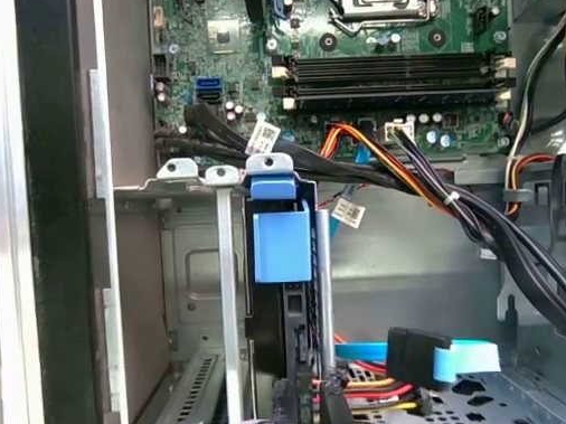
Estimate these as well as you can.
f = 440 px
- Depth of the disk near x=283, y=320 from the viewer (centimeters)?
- around 17.1 centimeters
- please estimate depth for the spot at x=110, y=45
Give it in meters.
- around 0.224 meters
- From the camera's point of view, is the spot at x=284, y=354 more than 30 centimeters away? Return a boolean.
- false
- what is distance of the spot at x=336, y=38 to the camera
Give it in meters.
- around 0.304 meters
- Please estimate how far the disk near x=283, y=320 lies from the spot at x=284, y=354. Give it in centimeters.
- around 1.3 centimeters
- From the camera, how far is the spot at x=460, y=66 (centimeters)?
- around 30.1 centimeters
